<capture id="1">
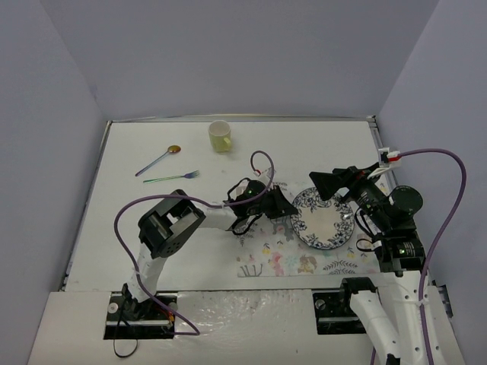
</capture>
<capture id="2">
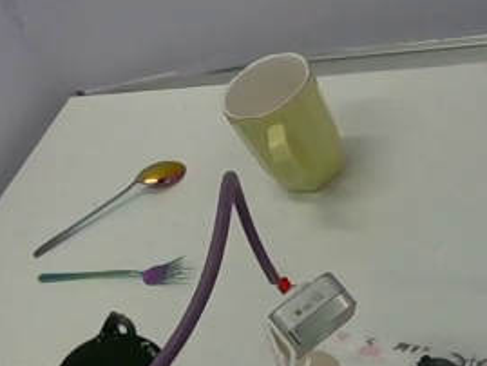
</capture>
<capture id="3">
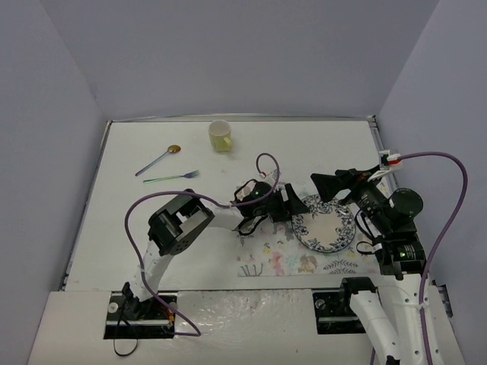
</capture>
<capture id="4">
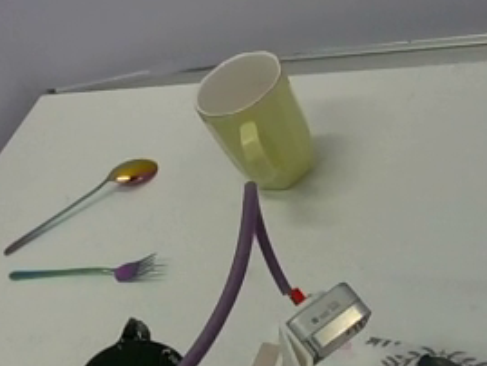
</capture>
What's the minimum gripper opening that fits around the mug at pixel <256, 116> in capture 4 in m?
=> Approx. 0.08 meters
